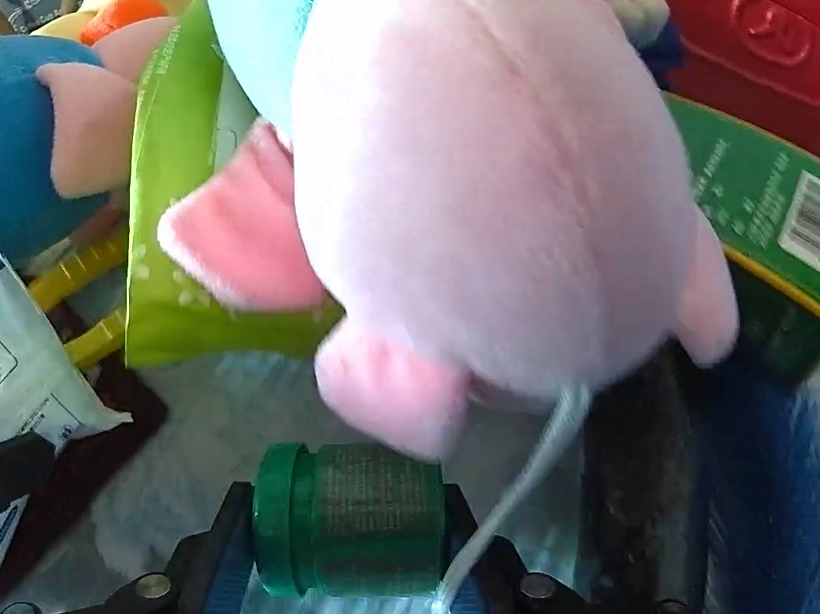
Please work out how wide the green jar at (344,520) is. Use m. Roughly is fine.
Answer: 0.04 m
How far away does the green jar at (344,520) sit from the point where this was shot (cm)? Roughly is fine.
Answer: 10 cm
